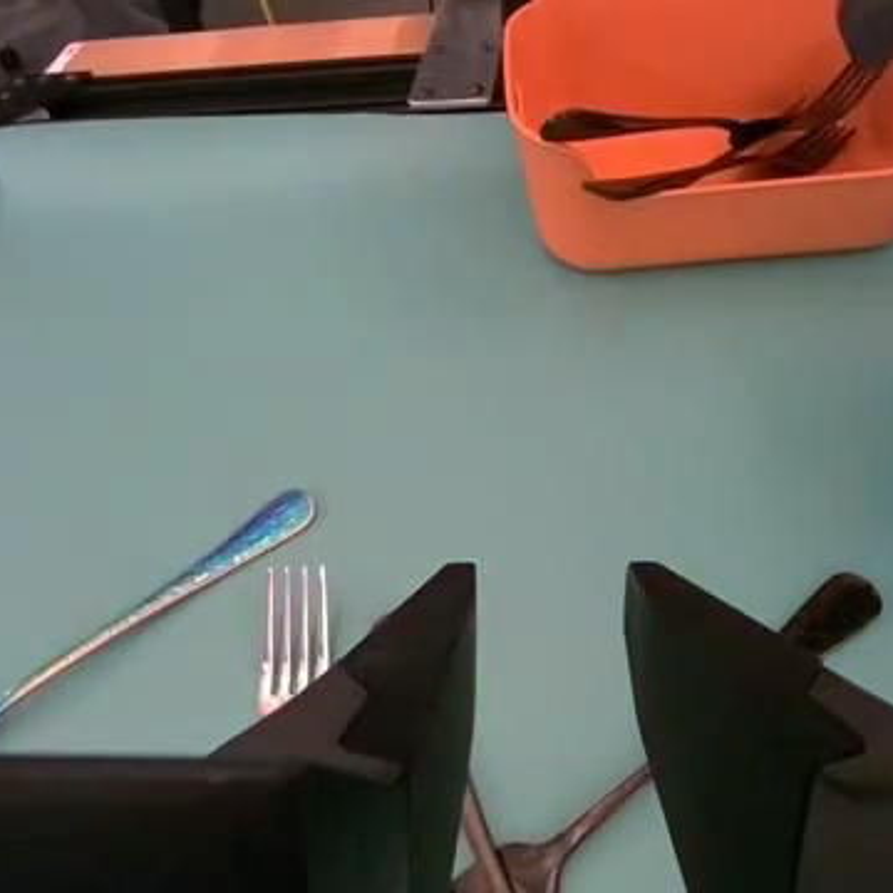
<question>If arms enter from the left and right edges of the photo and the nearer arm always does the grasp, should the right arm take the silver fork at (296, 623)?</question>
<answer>no</answer>
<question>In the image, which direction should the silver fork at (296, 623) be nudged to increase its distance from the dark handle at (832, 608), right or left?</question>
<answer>left</answer>
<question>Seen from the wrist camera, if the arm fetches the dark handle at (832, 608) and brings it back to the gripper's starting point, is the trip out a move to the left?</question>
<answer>no</answer>
